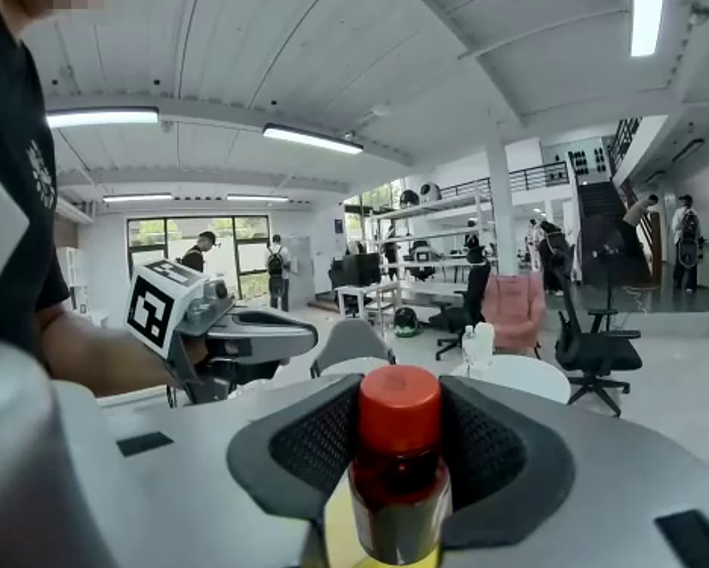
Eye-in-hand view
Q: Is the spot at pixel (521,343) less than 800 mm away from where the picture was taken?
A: No
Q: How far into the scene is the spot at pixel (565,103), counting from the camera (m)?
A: Roughly 1.511 m
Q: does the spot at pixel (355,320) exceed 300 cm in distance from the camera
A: No
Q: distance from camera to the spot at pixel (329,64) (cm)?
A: Roughly 150.9 cm
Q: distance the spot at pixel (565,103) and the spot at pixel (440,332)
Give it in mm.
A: Roughly 3457 mm
